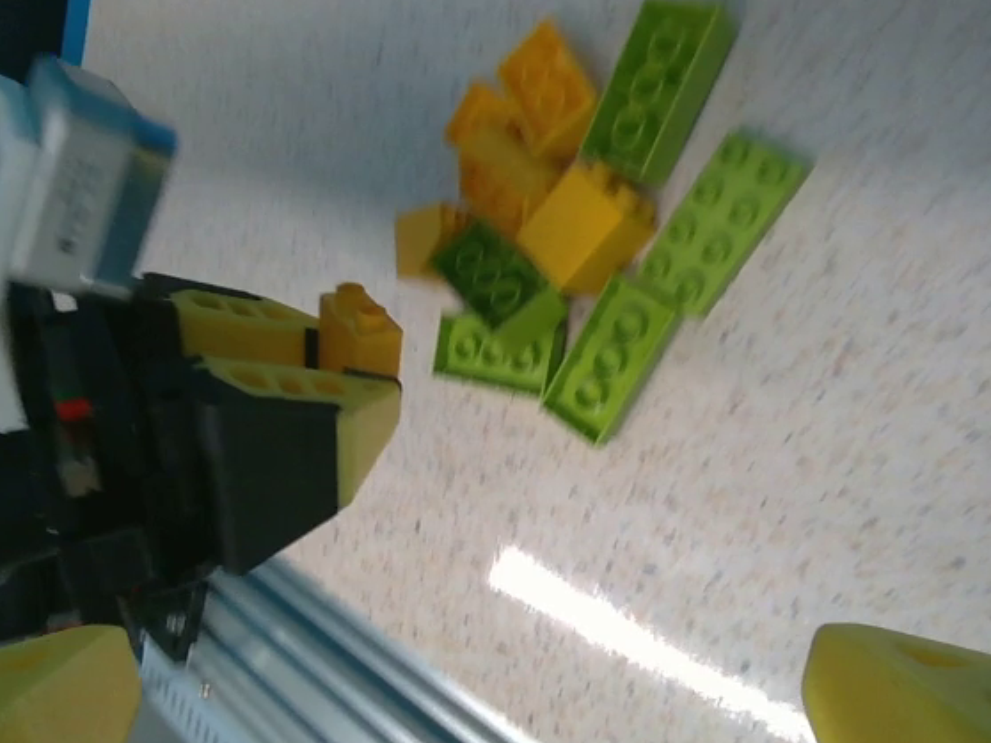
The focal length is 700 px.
To place a cup beside the orange lego near [544, 77] on the side away from the lime brick near [752, 178], should it go right or left of the orange lego near [544, 77] in the image?
=> left
Counting objects from the left edge of the photo, would the lime brick near [752, 178] be counted before the orange lego near [544, 77]?
=> no
Would shifting the gripper to the left, as the camera sees it, shrink its sideways misalignment with the bigger green brick near [677, 47]?
=> no
